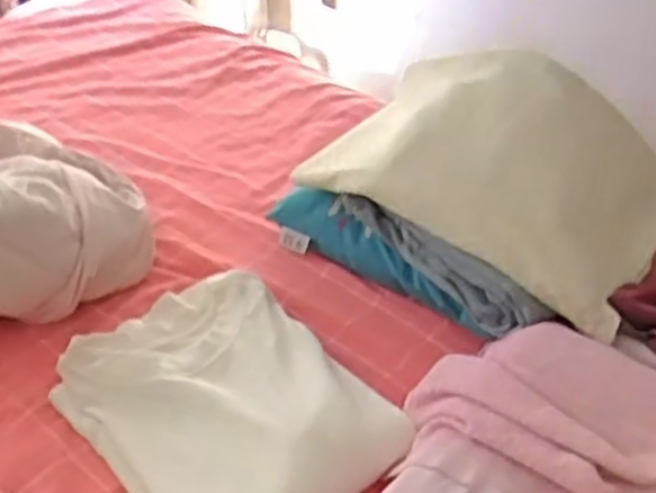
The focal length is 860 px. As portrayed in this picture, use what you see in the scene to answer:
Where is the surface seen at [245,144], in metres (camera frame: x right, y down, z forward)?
(-0.128, -0.158, 1.343)

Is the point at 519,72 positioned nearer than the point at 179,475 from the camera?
No

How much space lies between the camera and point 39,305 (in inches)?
38.92

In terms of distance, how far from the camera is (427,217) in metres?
0.914

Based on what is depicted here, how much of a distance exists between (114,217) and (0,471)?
1.076 feet

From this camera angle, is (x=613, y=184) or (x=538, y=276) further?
(x=613, y=184)

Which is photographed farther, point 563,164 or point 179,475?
point 563,164

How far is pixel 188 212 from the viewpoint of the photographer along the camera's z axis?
118.8cm

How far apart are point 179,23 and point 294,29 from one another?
677 millimetres

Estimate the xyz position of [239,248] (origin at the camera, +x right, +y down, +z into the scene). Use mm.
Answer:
(-116, 2, 1123)

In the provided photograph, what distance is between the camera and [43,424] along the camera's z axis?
35.87 inches

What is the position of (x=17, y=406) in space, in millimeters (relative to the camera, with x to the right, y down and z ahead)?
(-344, 178, 939)

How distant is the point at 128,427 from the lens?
85.2 cm

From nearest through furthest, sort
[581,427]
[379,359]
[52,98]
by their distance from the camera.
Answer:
[581,427] < [379,359] < [52,98]

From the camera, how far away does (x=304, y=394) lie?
2.838 feet

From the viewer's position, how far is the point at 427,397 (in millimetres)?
835

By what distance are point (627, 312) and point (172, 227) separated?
594 mm

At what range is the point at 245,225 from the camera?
115.6 cm

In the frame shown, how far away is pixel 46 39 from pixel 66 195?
0.807 m

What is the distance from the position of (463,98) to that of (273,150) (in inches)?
15.20

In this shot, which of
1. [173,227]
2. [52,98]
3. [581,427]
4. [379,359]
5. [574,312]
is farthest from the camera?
[52,98]

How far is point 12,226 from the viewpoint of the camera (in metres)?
0.943

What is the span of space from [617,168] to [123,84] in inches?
35.06
